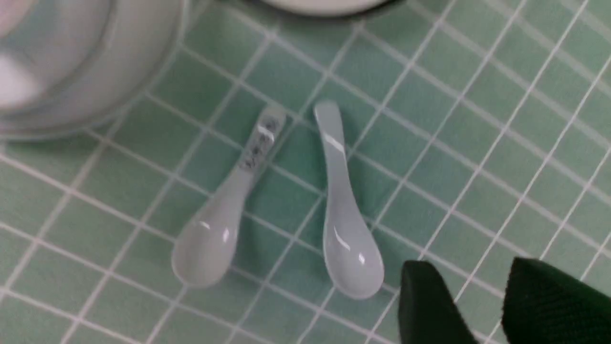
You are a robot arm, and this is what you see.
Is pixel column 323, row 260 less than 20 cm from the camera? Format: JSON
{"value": false}
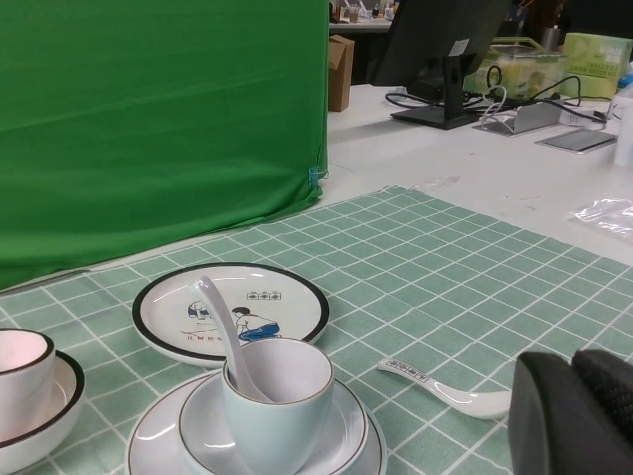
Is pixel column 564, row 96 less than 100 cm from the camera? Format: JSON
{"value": false}
